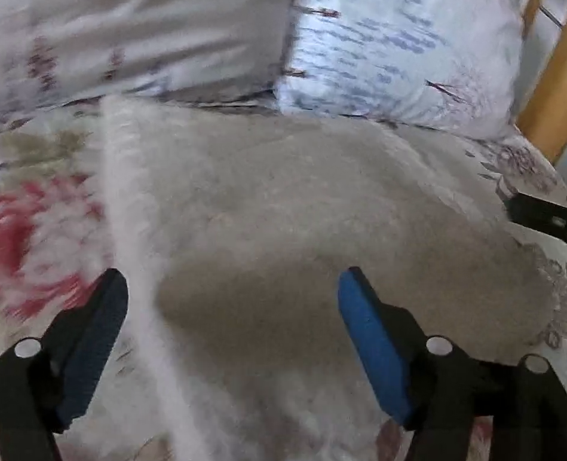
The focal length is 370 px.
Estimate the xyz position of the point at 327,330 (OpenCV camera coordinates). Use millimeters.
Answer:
(18, 40, 142)

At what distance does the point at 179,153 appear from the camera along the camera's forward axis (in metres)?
0.174

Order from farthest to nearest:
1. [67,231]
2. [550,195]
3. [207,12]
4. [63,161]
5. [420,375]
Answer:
[550,195]
[207,12]
[63,161]
[67,231]
[420,375]

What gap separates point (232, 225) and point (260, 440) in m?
0.088

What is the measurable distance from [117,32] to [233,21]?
9.7 centimetres

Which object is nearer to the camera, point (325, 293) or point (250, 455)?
point (250, 455)

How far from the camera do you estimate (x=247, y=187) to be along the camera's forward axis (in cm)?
17.5

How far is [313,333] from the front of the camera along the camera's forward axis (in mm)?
140

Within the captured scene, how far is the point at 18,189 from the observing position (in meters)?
0.185

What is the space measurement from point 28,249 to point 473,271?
0.262 m

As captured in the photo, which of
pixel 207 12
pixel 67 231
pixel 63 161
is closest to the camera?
pixel 67 231

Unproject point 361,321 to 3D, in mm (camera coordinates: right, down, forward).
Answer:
(23, 26, 101)

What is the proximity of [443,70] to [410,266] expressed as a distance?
282 millimetres

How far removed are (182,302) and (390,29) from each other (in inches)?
12.84

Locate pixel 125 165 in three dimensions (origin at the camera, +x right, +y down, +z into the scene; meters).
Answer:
(-0.077, -0.031, 0.165)

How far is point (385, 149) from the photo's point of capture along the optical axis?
25.5cm

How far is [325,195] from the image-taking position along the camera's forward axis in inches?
7.35

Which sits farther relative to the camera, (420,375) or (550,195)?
(550,195)

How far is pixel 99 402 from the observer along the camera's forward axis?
0.419ft

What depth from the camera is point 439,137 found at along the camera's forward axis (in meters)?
0.427

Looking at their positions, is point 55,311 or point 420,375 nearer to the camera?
point 420,375

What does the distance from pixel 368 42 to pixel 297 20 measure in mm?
73

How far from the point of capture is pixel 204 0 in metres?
0.235
